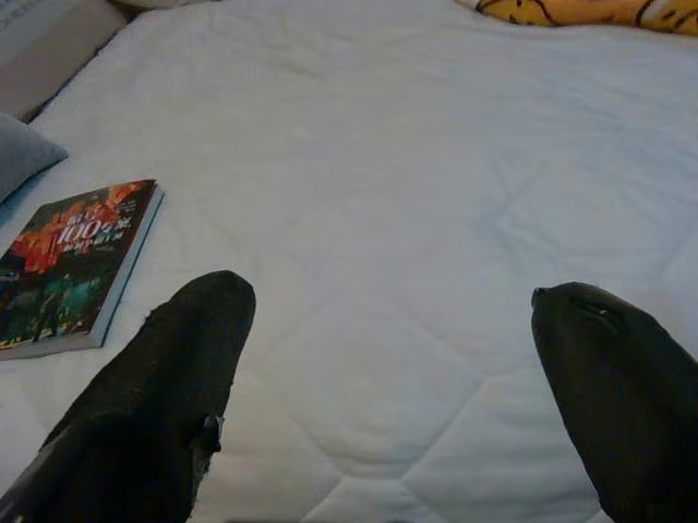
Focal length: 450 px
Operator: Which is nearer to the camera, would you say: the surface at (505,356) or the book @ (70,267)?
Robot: The surface at (505,356) is the nearer one.
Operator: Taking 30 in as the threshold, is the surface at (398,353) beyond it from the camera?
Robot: No
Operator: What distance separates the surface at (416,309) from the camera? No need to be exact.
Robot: Maybe 13 in.
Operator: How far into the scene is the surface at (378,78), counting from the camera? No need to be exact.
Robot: Looks like 22 in.
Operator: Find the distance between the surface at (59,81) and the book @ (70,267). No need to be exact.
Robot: My estimate is 23 in.
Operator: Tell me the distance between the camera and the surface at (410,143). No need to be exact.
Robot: That's 18 in.
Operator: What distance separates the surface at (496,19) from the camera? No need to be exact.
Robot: Maybe 25 in.
